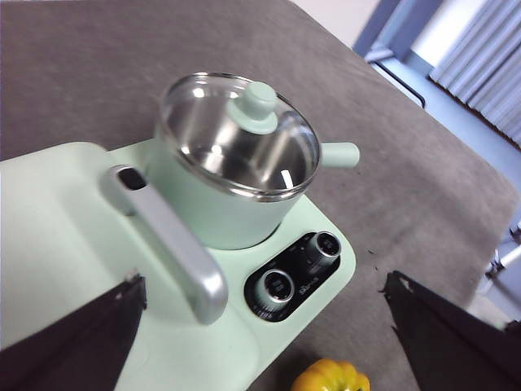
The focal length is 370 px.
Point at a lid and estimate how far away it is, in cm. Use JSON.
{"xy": [234, 132], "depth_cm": 33.4}
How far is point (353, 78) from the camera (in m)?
0.849
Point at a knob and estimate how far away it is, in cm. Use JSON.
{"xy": [275, 287], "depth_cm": 33.3}
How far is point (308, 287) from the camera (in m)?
0.370
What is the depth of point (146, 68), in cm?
58.2
